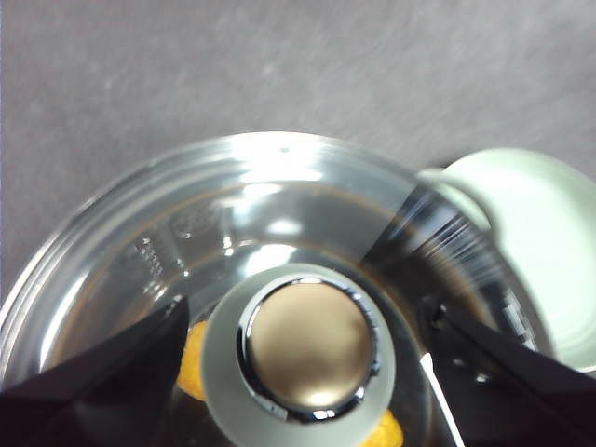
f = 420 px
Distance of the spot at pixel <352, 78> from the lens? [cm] 46.3 centimetres
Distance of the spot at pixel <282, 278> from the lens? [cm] 14.7 centimetres
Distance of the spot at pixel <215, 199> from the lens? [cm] 23.5 centimetres
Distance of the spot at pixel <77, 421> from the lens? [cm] 7.7 centimetres
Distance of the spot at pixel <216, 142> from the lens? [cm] 22.9 centimetres
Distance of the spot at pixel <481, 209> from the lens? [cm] 39.8 centimetres
